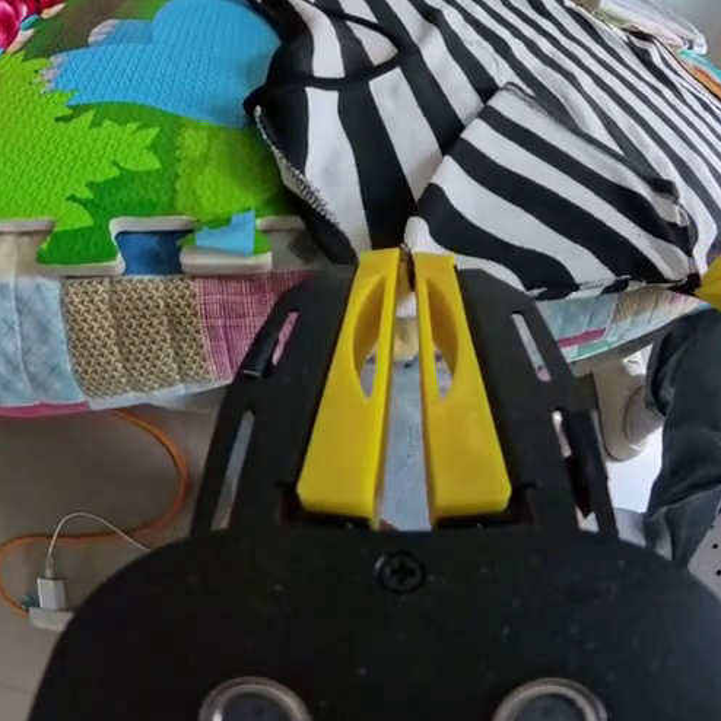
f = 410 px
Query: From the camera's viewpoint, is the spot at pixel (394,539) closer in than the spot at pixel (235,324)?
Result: Yes.
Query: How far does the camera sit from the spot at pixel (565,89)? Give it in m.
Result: About 0.331 m.
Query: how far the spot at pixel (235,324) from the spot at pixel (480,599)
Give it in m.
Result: About 0.193 m.
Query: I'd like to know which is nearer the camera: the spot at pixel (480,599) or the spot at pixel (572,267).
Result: The spot at pixel (480,599).
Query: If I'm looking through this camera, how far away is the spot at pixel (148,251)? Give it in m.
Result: About 0.204 m.
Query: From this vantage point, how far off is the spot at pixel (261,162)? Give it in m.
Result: About 0.225 m.
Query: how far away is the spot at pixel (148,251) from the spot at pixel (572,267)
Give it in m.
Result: About 0.255 m.
